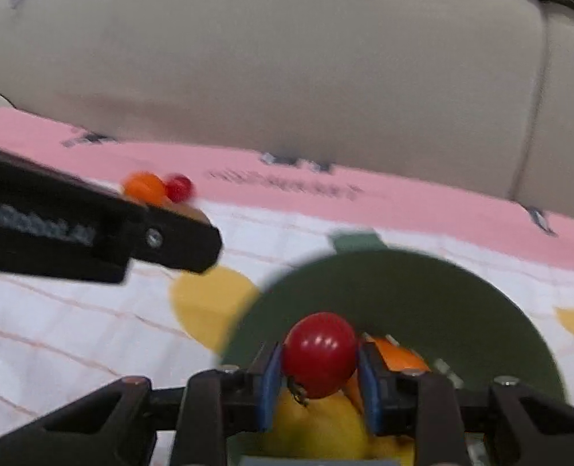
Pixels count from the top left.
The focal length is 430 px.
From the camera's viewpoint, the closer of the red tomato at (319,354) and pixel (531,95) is the red tomato at (319,354).
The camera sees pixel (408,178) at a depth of 494 millimetres.
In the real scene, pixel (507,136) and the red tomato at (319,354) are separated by 438 millimetres, point to point.
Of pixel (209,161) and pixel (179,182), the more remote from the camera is pixel (209,161).
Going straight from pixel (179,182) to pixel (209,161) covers 80 millimetres.
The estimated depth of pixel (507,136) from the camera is 454 millimetres.
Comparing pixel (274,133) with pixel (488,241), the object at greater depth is pixel (274,133).
